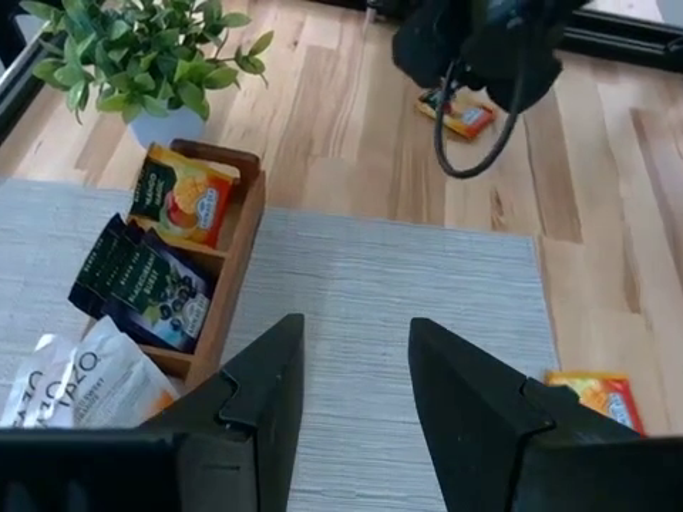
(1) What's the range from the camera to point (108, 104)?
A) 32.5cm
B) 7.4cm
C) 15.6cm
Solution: A
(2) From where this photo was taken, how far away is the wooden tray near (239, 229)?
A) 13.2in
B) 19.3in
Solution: A
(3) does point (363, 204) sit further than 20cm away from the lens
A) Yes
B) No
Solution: A
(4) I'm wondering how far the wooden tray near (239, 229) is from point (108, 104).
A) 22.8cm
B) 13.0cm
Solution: B
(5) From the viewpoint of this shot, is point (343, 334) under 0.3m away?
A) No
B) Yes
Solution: A
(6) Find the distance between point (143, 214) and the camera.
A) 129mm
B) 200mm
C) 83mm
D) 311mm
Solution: D
